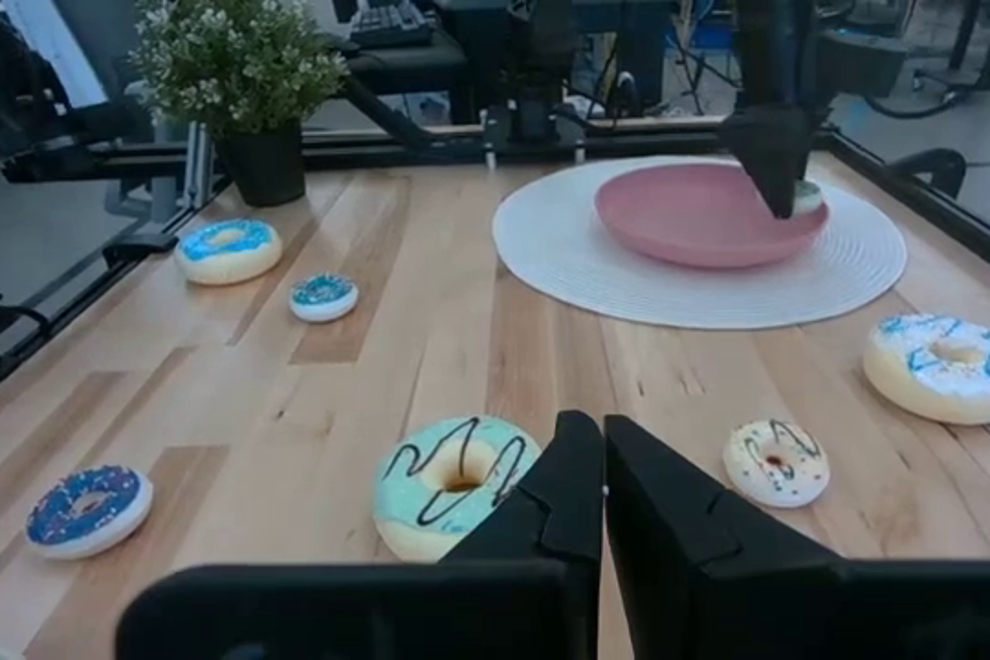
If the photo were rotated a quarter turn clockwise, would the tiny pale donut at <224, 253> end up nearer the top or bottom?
Top.

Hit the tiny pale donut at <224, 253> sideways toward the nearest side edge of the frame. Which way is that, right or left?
Left.

